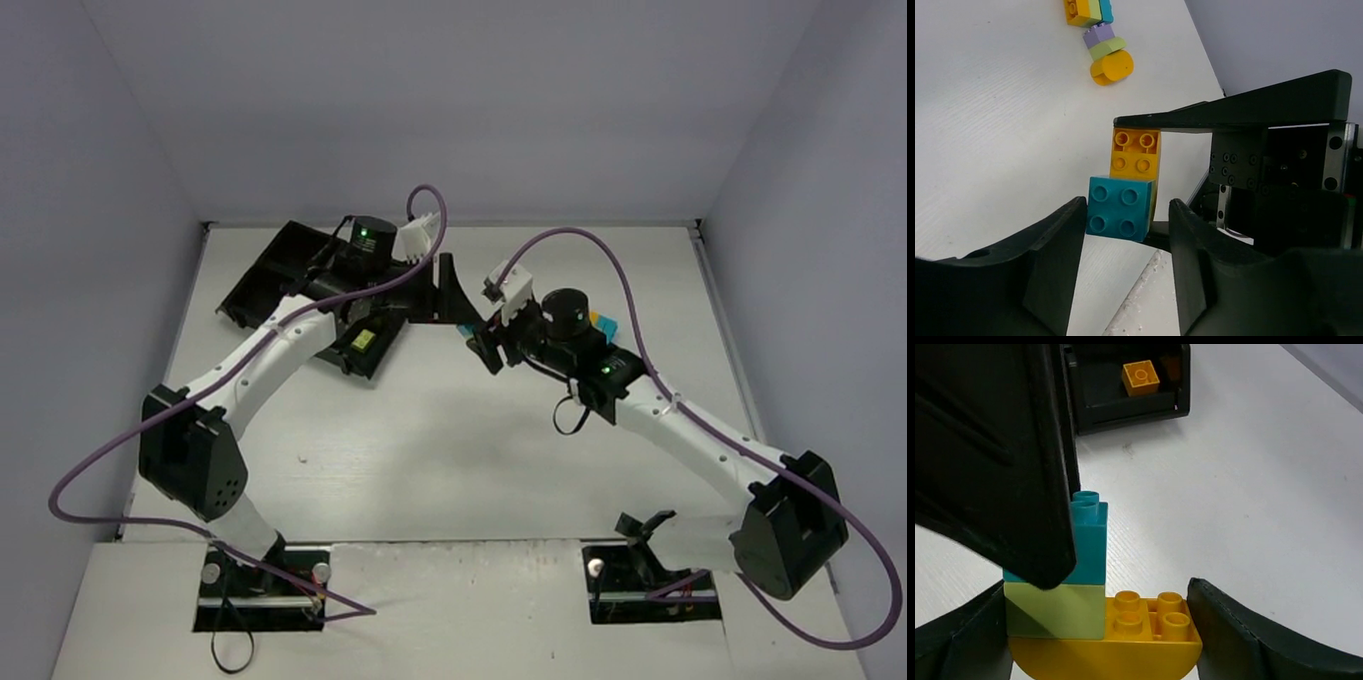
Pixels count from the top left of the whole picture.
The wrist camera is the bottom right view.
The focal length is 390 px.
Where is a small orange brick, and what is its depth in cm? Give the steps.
Location: (1141, 375)
Opposite edges: (1123, 381), (1157, 375)
Apparent size = sqrt((1157 - 1123)^2 + (381 - 375)^2) = 35 px
Physical size: about 3.7 cm
Depth = focal length * physical size / apparent size = 390 * 3.7 / 35 = 41.2 cm
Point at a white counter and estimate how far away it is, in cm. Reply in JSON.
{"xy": [1264, 464], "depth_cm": 42.1}
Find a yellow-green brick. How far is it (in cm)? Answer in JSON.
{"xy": [1053, 610], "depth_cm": 12.1}
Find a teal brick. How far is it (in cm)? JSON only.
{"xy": [1089, 543], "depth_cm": 11.5}
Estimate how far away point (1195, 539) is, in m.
0.382
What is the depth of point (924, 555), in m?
0.352
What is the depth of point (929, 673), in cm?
7.3
